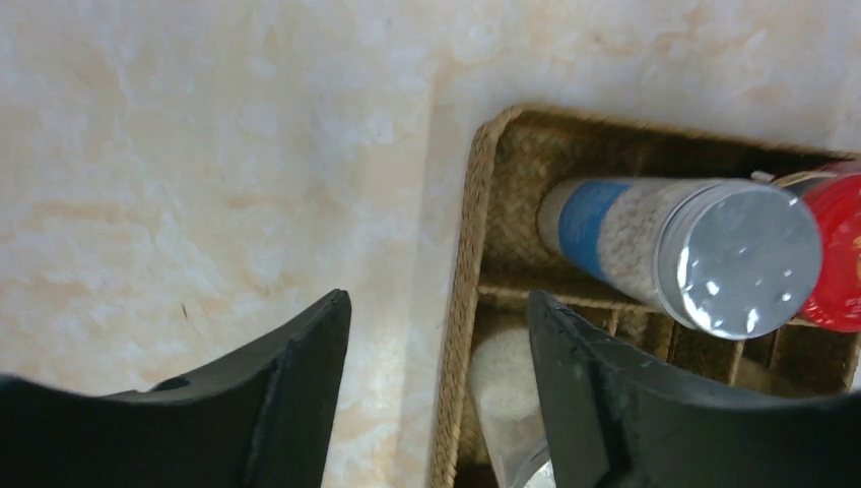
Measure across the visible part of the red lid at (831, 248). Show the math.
Physical span ≈ 6.1 cm
Edge pixels: (831, 179), (831, 328)
Span in the image = 328 - 179 = 149 px
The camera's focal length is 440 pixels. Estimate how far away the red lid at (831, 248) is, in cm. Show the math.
Depth = focal length * physical span / span in the image = 440 * 6.1 / 149 = 18.0 cm
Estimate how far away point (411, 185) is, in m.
0.29
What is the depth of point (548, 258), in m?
0.31
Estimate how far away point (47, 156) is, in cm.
26.6
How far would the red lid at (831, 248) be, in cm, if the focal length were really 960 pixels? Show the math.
Depth = focal length * physical span / span in the image = 960 * 6.1 / 149 = 39.3 cm
